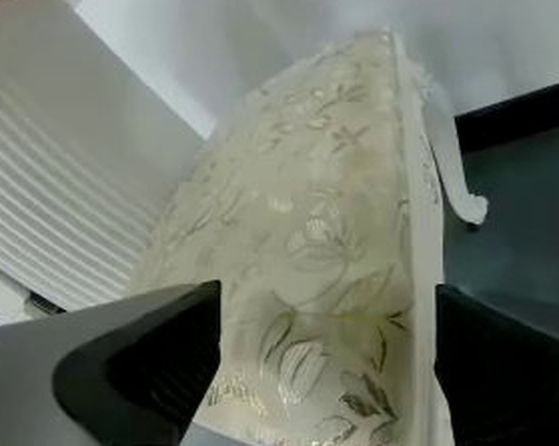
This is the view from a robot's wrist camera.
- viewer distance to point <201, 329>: 0.088 metres
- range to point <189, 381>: 0.083 metres
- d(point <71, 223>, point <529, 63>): 0.746 metres
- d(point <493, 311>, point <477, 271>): 0.659 metres
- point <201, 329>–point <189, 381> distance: 0.015 metres
